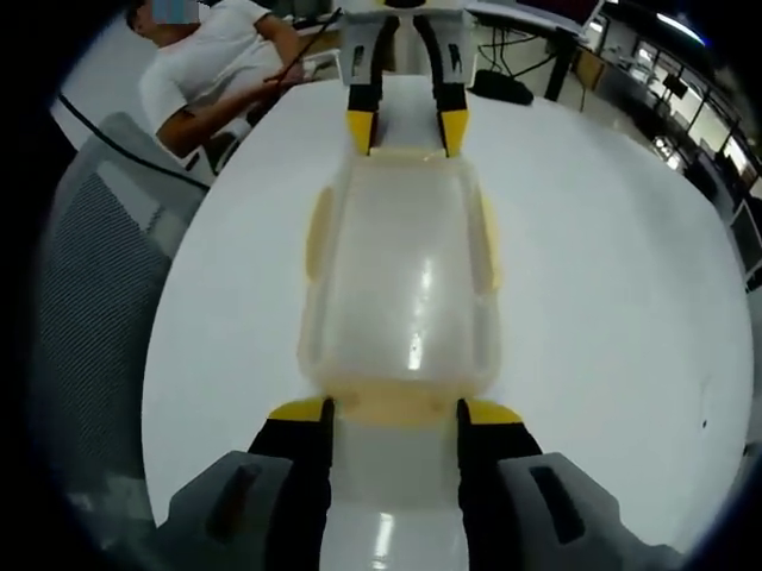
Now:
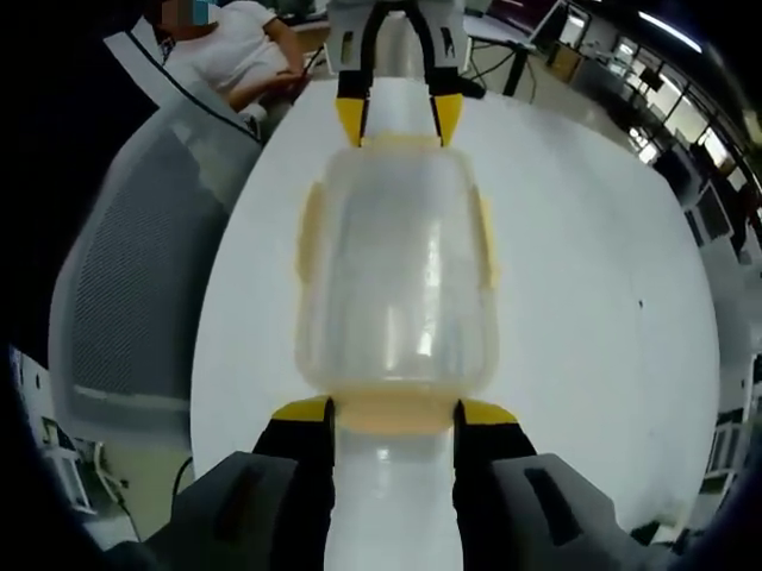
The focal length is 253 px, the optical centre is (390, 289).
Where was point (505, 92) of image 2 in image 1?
[546, 94]
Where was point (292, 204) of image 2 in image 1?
[215, 315]
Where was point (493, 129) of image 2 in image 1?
[555, 154]
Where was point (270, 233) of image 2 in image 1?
[190, 365]
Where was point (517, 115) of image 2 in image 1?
[578, 133]
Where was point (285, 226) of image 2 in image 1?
[205, 358]
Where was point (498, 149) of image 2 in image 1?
[568, 194]
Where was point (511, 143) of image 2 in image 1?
[583, 181]
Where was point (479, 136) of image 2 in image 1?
[537, 168]
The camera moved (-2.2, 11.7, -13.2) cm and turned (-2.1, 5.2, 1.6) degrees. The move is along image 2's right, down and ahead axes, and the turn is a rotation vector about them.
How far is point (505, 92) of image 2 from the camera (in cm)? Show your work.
Same point in image 1: (546, 94)
Lens distortion: too large to triangulate
Depth ≈ 55.5 cm
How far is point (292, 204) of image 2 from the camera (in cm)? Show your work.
Same point in image 1: (215, 315)
Lens distortion: too large to triangulate
Depth ≈ 26.9 cm
